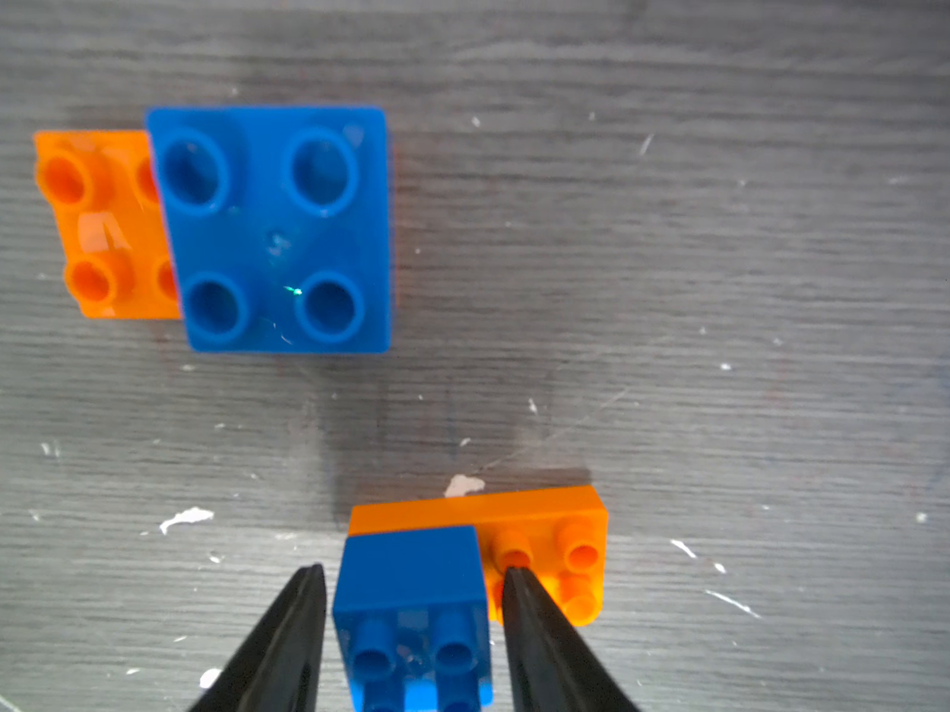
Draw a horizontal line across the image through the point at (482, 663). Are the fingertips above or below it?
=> above
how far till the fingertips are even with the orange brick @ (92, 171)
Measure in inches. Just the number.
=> 0.3
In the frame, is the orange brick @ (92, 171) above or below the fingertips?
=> above
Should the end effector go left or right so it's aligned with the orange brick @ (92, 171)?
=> left
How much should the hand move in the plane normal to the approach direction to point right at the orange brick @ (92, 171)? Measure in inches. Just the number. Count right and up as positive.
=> -2.2, 3.3
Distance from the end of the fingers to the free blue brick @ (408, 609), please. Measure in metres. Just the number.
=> 0.014
